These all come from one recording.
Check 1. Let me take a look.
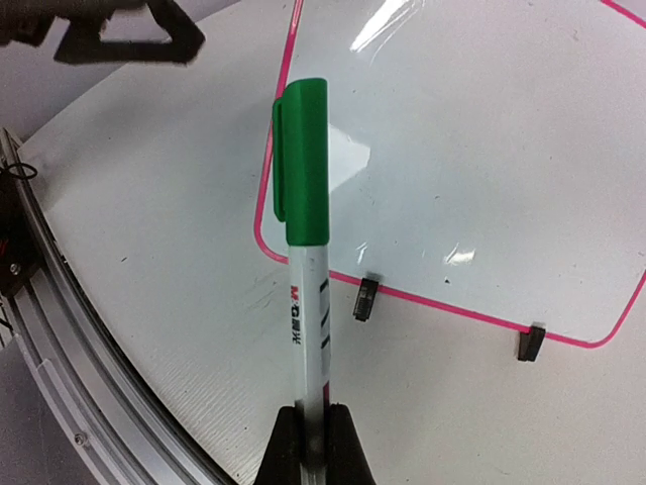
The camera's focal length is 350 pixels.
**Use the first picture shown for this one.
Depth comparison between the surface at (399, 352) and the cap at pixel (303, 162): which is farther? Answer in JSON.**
{"value": "surface at (399, 352)"}

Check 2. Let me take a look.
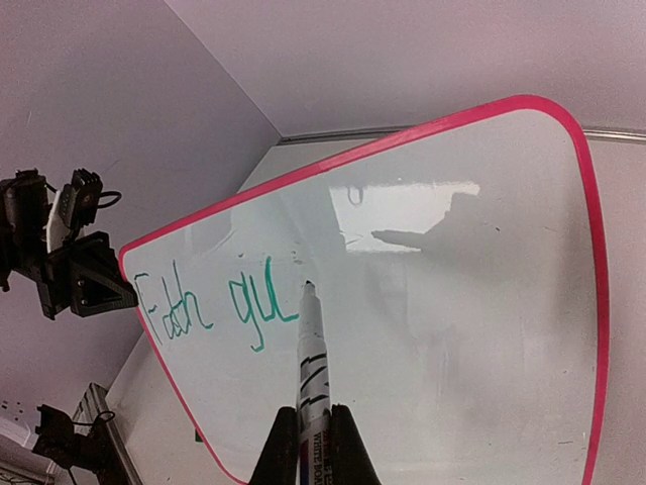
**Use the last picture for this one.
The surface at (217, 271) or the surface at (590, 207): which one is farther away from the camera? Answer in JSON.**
{"value": "surface at (217, 271)"}

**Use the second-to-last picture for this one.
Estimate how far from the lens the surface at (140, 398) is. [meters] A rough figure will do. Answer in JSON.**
{"value_m": 0.25}

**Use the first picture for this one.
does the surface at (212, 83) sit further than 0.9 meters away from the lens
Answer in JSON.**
{"value": false}

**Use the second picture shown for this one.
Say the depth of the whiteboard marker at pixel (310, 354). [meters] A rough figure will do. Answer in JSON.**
{"value_m": 0.11}

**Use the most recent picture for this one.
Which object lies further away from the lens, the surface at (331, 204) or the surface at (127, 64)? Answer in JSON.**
{"value": "surface at (127, 64)"}

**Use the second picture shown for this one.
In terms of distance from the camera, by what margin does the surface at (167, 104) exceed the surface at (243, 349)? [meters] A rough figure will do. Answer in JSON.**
{"value_m": 0.42}

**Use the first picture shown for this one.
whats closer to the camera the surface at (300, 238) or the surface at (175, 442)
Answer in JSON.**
{"value": "surface at (300, 238)"}

